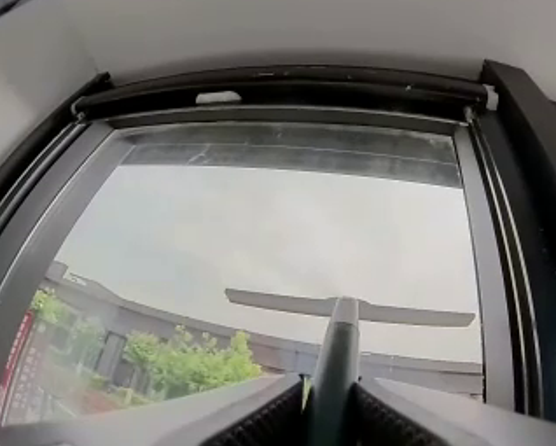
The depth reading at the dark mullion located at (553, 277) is 13.7cm.
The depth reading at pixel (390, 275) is 28.1cm.
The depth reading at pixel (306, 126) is 47.2cm.
